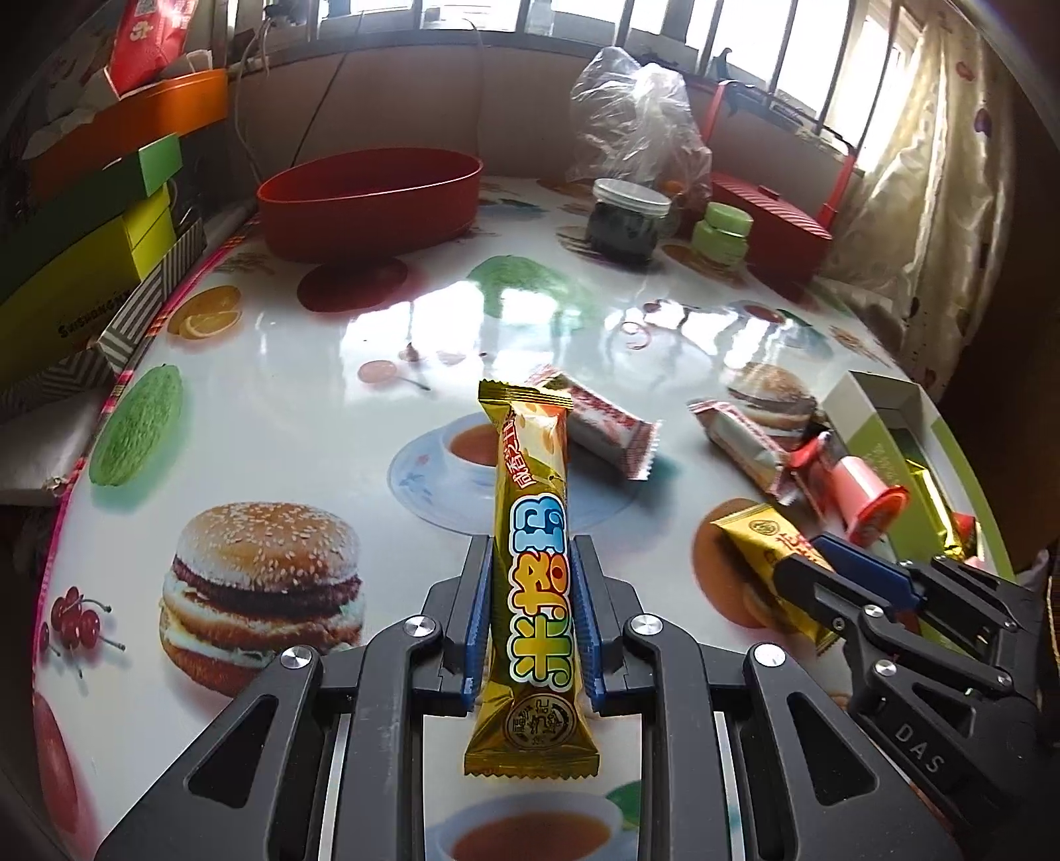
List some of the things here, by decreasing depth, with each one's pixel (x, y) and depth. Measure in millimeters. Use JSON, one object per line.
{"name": "red basket", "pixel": [785, 242], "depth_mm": 369}
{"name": "small green jar", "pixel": [721, 237], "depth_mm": 338}
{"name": "clear plastic bag", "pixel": [633, 122], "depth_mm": 315}
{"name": "dark jar with lid", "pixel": [625, 220], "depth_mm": 307}
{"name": "red plastic basin", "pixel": [366, 204], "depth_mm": 238}
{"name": "red white candy bar", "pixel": [625, 440], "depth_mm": 174}

